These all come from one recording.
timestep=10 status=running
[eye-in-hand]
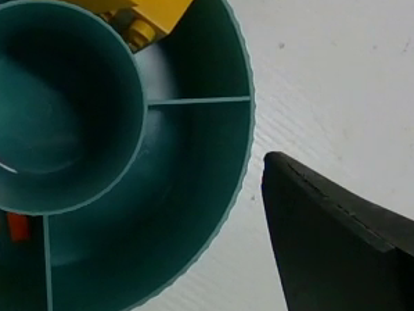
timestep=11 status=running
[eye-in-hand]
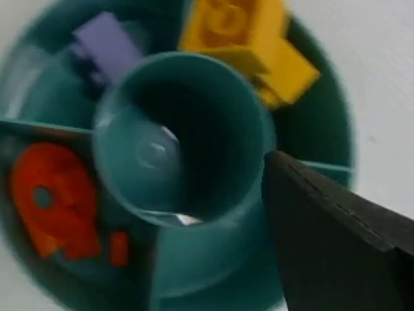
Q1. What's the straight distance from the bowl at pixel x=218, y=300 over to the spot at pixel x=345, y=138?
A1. Approximately 8.6cm.

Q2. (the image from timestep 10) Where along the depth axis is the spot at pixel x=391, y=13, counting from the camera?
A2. Approximately 32.0cm.

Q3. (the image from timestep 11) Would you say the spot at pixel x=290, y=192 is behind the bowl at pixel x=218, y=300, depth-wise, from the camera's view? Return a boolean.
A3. False

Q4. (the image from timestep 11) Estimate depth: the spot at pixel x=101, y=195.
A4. Approximately 26.7cm.

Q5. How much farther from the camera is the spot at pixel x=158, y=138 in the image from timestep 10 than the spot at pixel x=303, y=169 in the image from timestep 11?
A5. 12.3cm.

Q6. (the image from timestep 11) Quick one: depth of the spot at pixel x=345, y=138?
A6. Approximately 23.6cm.

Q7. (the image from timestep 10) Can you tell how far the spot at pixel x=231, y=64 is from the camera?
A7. Approximately 20.2cm.

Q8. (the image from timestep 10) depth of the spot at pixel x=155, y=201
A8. Approximately 25.3cm.

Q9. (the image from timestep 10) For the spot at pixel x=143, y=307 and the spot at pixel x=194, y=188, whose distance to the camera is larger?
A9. The spot at pixel x=143, y=307.

